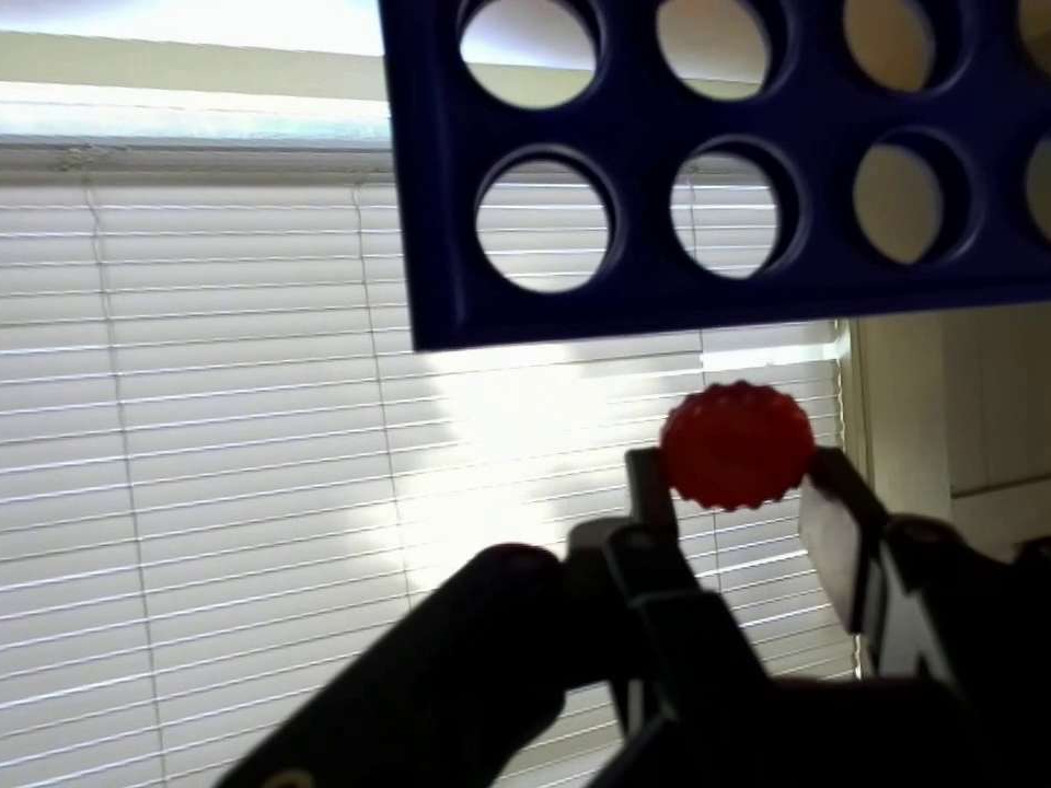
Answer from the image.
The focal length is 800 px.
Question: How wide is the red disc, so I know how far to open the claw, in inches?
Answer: 1.2

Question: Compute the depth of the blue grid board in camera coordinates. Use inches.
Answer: 5.9

